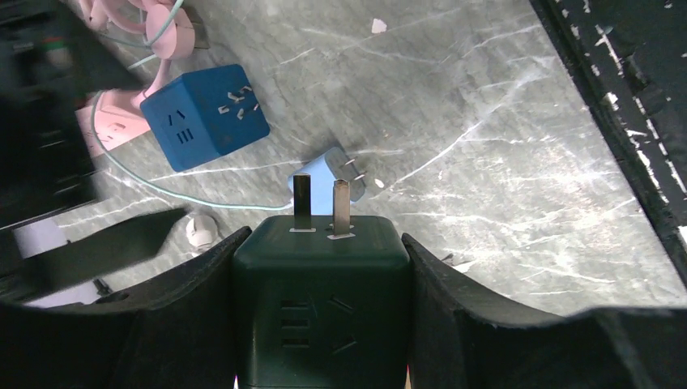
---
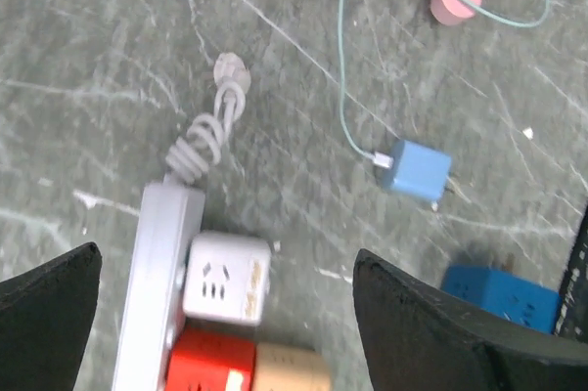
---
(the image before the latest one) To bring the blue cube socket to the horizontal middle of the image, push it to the right.
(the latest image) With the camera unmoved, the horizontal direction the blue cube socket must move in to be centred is left.
